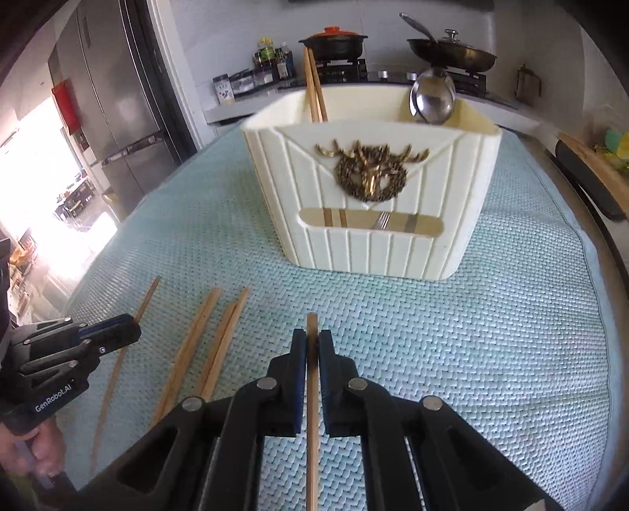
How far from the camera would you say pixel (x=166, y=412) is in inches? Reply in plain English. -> The distance from the camera to pixel (x=166, y=412) is 5.6 inches.
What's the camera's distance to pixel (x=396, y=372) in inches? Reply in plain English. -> Pixel (x=396, y=372) has a depth from the camera of 5.6 inches.
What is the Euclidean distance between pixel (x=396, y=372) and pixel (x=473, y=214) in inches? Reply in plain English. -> A straight line from pixel (x=396, y=372) to pixel (x=473, y=214) would be 4.5 inches long.
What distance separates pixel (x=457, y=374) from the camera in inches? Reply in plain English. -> In this image, the depth of pixel (x=457, y=374) is roughly 5.2 inches.
